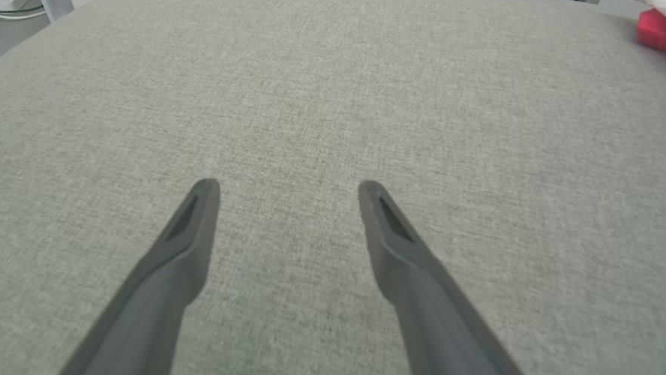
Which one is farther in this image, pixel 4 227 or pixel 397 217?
pixel 4 227

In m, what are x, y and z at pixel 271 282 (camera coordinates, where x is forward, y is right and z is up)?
(0.129, -0.021, -0.033)

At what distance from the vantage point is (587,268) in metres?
0.138

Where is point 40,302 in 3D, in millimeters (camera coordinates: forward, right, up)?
(120, -102, -41)

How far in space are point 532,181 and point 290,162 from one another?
102mm

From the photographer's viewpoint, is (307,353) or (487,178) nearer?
(307,353)

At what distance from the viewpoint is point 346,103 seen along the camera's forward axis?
18.6cm

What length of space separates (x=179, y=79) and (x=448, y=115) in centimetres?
14.4

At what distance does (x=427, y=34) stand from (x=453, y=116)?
8.4cm

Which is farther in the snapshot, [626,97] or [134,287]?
[626,97]

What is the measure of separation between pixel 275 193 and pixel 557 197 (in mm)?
114

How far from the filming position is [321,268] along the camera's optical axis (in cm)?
13.3

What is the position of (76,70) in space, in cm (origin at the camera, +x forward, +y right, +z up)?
(20.3, -15.4, 7.0)

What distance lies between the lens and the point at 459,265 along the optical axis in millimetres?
136

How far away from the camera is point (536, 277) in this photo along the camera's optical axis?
0.135m

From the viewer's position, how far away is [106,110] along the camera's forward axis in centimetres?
17.8

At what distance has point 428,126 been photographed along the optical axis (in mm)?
179

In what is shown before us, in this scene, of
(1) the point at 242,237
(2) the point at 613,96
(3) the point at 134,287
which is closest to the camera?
(3) the point at 134,287

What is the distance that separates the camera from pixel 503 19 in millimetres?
264

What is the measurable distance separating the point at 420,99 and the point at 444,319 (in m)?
0.143

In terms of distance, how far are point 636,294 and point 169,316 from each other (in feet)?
0.492

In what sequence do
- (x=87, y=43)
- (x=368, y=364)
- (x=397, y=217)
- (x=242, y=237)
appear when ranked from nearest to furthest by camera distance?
(x=397, y=217), (x=368, y=364), (x=242, y=237), (x=87, y=43)

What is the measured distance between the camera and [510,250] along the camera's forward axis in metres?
0.141
